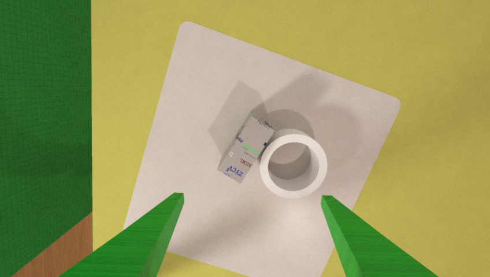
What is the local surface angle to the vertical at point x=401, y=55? roughly 90 deg
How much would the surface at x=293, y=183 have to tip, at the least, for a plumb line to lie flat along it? roughly 0 deg
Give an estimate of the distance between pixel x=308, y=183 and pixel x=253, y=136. roughly 120 millimeters
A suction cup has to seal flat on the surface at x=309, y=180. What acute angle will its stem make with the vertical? roughly 89 deg
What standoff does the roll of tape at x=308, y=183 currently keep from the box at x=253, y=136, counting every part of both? roughly 7 millimeters
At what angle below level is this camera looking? roughly 78 deg
